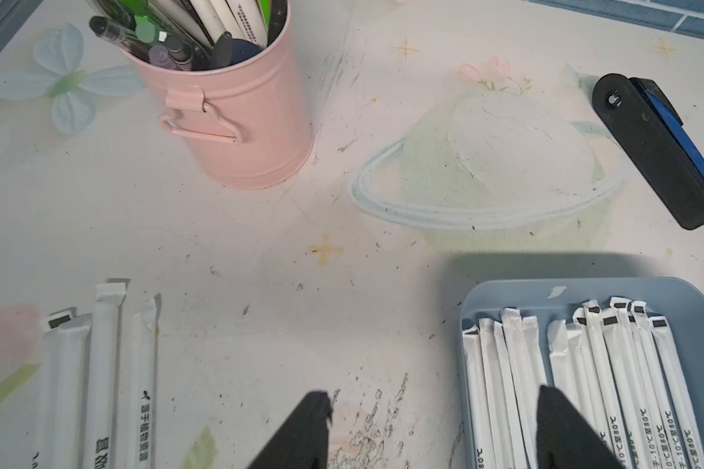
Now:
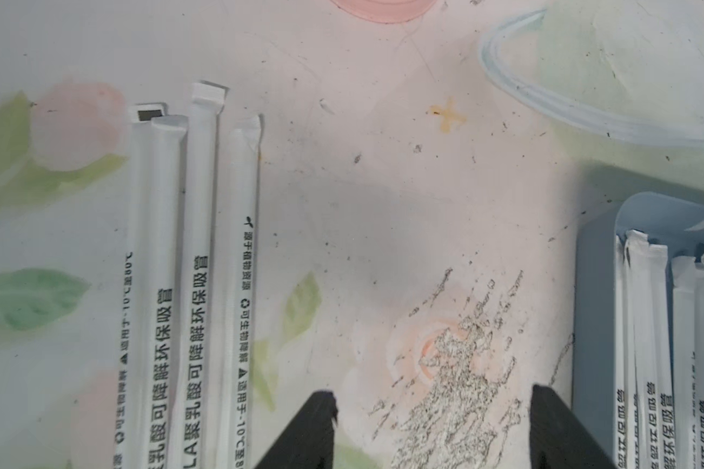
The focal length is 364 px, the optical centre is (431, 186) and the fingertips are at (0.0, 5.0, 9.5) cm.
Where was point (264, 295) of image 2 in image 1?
[163, 461]
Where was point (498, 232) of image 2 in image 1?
[381, 342]
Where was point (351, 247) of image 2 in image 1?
[243, 393]
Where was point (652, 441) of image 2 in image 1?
out of view
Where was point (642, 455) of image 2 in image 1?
out of view
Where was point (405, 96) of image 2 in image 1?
[286, 244]
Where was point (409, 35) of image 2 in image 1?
[286, 192]
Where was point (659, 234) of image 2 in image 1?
[530, 305]
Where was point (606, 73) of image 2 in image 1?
[464, 176]
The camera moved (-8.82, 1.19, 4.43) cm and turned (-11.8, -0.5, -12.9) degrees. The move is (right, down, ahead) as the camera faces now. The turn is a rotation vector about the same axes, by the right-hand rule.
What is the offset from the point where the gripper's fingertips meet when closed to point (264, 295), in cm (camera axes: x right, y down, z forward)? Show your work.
In image 1: (163, 461)
Lens distortion: small
Without the rotation = (163, 461) rotated by (11.8, 0.5, 12.9) degrees = (154, 301)
Disparity in x = 154 - 264 = -110 px
Pixels from centre = 154 - 431 = -277 px
Depth = (focal length × move right - pixels from centre × move ahead) / disparity = (364 × (-8.82) - (-277) × 4.43) / (-110) = (-3210.48 - (-1227.11)) / (-110) = -1983.37 / (-110) = 18.0 cm
Right of the camera ≈ -8.2 cm
Down from the camera ≈ 5.0 cm
From the fingertips = (right, down, depth) - fingertips = (-8.2, 5.0, 18.0) - (0.0, 5.0, 9.5) = (-8.2, 0.0, 8.5) cm
Between the fingers? no
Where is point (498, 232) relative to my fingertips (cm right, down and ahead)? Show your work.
In image 1: (381, 342)
Lens distortion: small
Without the rotation = (381, 342) rotated by (11.8, 0.5, 12.9) degrees = (364, 246)
Disparity in x = 364 - 498 = -134 px
Pixels from centre = 364 - 431 = -67 px
Depth = (focal length × move right - pixels from centre × move ahead) / disparity = (364 × (-8.82) - (-67) × 4.43) / (-134) = (-3210.48 - (-296.81)) / (-134) = -2913.67 / (-134) = 21.7 cm
Right of the camera ≈ 4.0 cm
Down from the camera ≈ 2.5 cm
From the fingertips = (right, down, depth) - fingertips = (4.0, 2.5, 21.7) - (0.0, 5.0, 9.5) = (4.0, -2.5, 12.2) cm
Between the fingers? no
